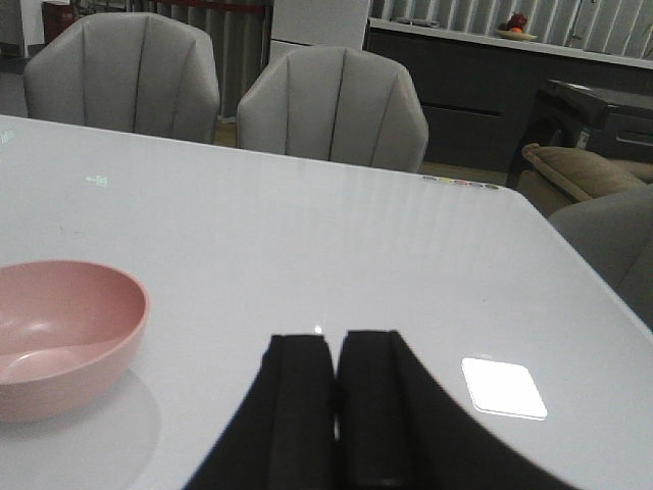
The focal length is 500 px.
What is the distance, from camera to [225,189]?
0.71 meters

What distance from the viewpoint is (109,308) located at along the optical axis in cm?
38.1

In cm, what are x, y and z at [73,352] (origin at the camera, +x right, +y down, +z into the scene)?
(-17.8, 8.5, 36.1)

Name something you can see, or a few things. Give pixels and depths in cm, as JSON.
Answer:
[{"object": "pink bowl", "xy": [61, 336], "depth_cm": 37.0}]

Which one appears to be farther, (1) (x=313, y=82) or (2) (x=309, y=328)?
(1) (x=313, y=82)

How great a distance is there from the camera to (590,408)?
0.40 meters

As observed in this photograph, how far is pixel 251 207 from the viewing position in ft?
2.18

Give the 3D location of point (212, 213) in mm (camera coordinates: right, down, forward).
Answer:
(-139, -24, 631)

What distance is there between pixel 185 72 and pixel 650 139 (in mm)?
1416

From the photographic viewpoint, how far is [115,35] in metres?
1.31

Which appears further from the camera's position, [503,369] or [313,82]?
[313,82]

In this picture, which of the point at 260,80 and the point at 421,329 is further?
the point at 260,80

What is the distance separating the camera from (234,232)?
59.2 cm

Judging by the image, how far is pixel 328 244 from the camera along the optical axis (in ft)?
1.96

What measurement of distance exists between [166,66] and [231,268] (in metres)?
0.98

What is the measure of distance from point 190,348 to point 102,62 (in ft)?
3.82

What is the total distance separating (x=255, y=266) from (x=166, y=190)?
0.23 m

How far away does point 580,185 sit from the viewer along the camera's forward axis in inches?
52.89
